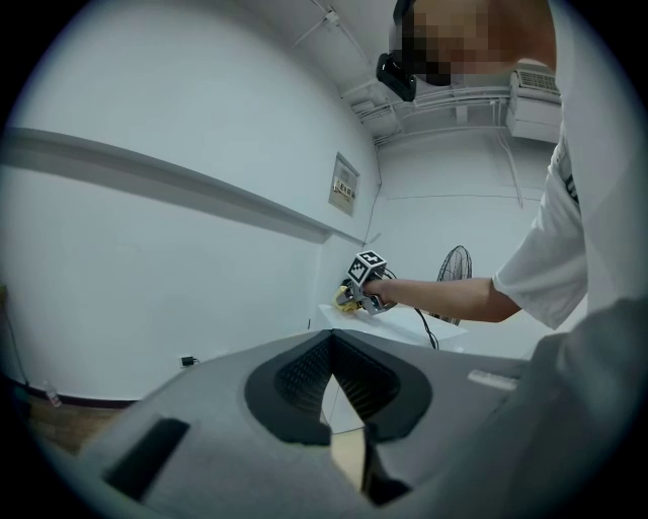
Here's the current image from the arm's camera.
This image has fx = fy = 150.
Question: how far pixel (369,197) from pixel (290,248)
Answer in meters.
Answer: The distance separating pixel (369,197) and pixel (290,248) is roughly 1.264 meters.

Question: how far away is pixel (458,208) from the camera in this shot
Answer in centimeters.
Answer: Relative to the camera, pixel (458,208) sits at a depth of 135.8 centimeters.

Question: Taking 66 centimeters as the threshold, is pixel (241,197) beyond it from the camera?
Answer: Yep

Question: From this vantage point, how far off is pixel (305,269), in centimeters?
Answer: Pixel (305,269) appears at a camera distance of 139.7 centimeters.

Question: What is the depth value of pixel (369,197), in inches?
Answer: The estimated depth of pixel (369,197) from the camera is 73.5 inches.

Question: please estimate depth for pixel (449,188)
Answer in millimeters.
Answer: From where the picture was taken, pixel (449,188) is about 1422 millimeters away.

